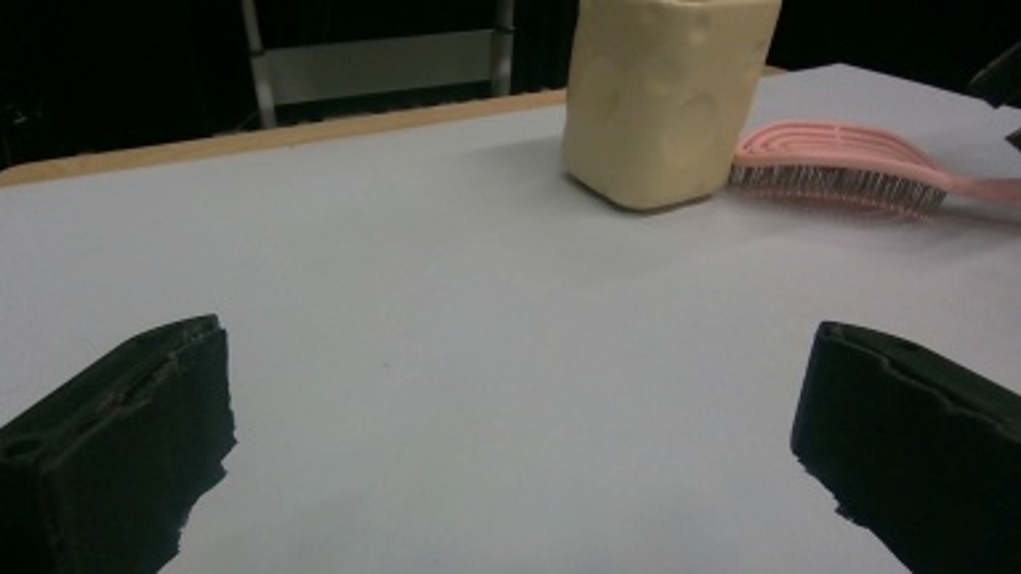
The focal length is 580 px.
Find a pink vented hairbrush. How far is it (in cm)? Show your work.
Pixel: (846, 166)
Opposite edges: (873, 206), (884, 132)
Span in the image = √((884 - 873)² + (206 - 132)²) = 75 px
True span ≈ 4.6 cm
Distance from the camera = focal length · true span / span in the image = 580 · 4.6 / 75 = 35.6 cm
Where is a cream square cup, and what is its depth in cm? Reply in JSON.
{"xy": [666, 94], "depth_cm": 28.9}
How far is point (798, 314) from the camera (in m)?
0.262
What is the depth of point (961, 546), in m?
0.066
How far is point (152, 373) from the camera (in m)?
0.072
